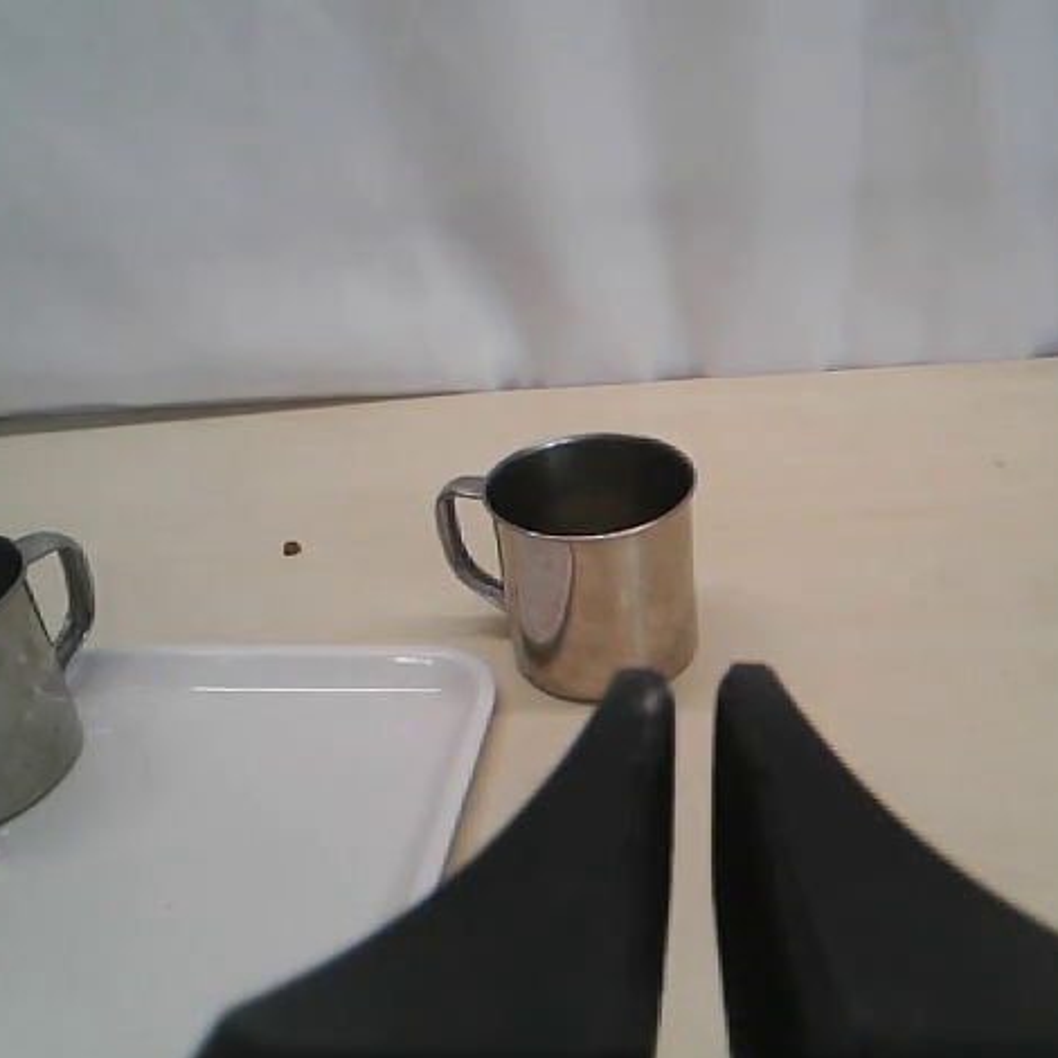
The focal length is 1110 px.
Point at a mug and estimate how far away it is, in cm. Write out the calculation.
Position in the image: (590, 512)
Edge pixels: (564, 440), (567, 696)
Apparent size = √((567 - 564)² + (696 - 440)²) = 256 px
Real size ≈ 10.4 cm
Depth = focal length · real size / apparent size = 1110 · 10.4 / 256 = 45.1 cm
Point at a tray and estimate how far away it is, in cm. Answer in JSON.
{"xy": [259, 800], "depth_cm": 39.6}
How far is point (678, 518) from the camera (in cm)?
41.4
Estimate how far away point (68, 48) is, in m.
0.579
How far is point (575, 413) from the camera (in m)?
0.676
